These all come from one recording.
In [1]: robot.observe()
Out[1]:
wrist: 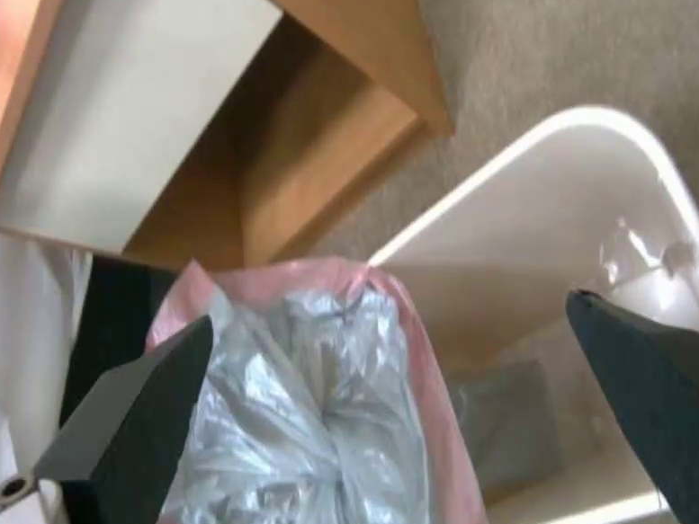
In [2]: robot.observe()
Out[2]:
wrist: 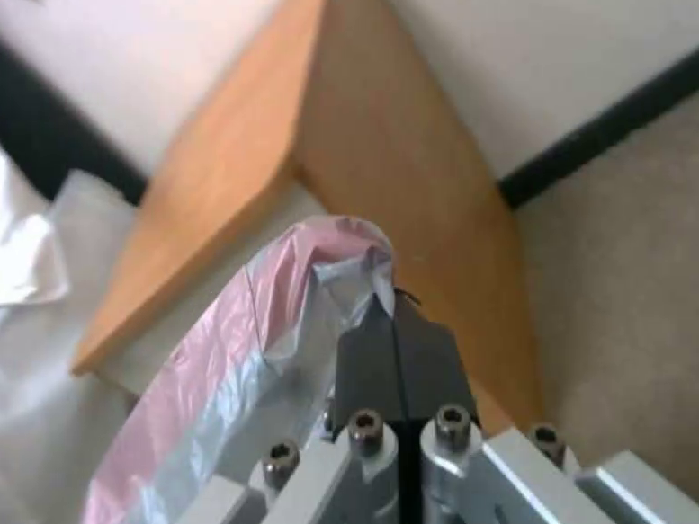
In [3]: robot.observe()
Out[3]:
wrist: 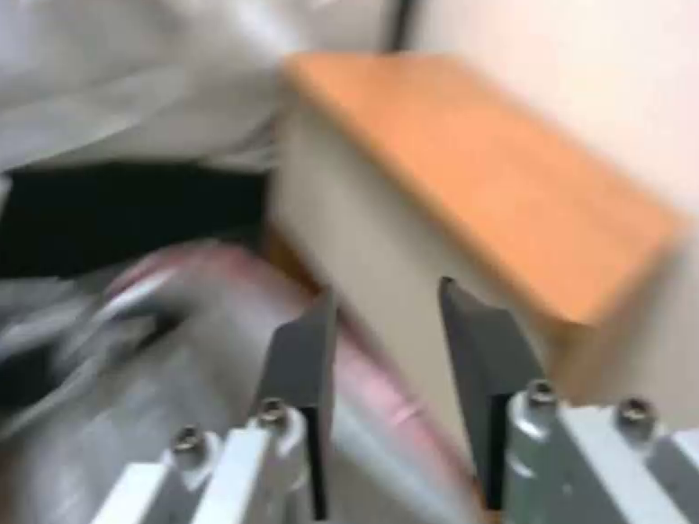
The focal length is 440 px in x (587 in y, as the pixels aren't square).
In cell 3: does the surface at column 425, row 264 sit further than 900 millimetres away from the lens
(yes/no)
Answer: No
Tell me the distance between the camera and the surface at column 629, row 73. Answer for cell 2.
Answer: I'd estimate 598 millimetres.
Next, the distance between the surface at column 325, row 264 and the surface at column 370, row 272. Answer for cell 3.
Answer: Roughly 84 millimetres.
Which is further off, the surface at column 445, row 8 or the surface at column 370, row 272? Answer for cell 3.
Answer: I'd go with the surface at column 445, row 8.
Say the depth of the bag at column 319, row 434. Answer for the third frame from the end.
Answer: Somewhere near 265 millimetres.
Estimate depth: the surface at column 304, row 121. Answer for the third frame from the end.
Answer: Maybe 682 millimetres.
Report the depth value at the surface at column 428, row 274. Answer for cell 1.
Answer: Somewhere near 310 millimetres.
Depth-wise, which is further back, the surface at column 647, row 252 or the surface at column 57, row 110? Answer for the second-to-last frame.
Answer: The surface at column 57, row 110 is the farther one.
